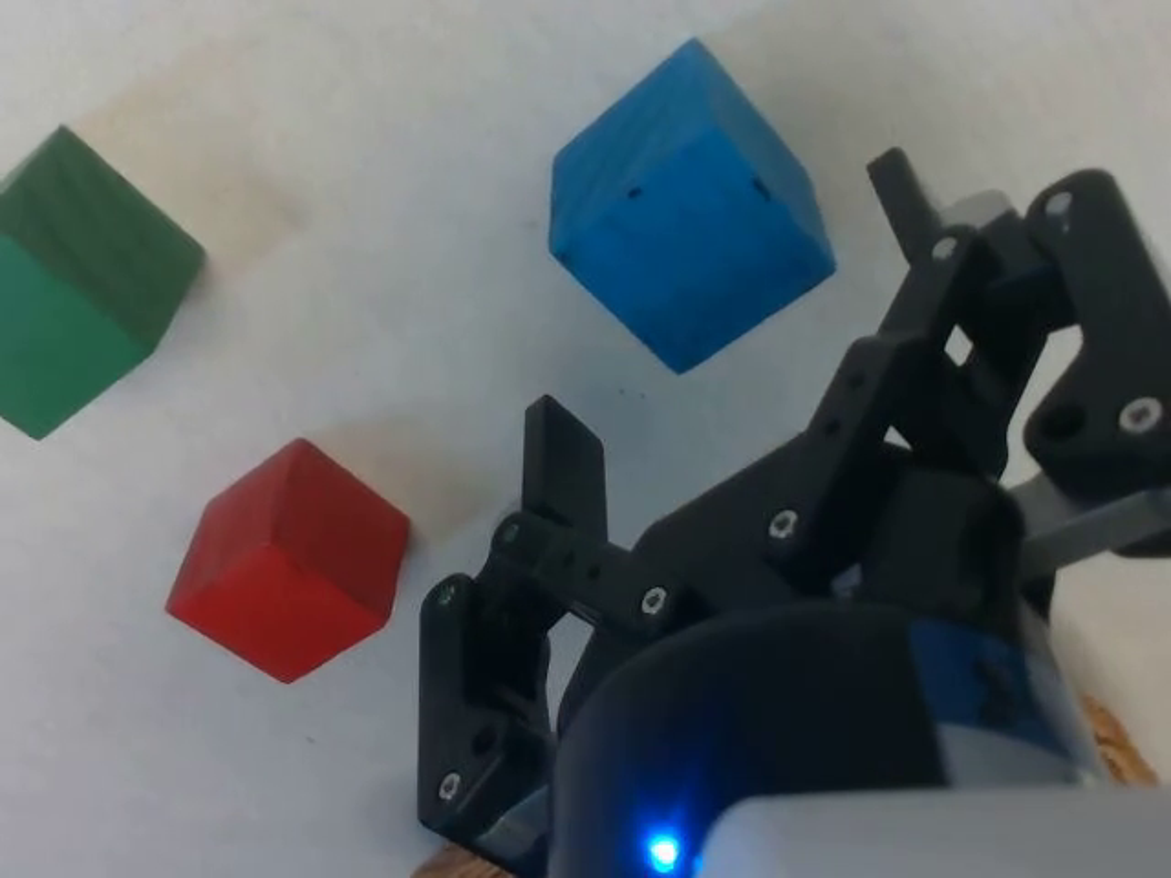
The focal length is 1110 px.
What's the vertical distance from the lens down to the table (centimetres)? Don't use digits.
twenty-eight centimetres
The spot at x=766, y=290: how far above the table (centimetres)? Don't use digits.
five centimetres
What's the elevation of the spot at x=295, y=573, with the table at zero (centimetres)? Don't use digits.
five centimetres
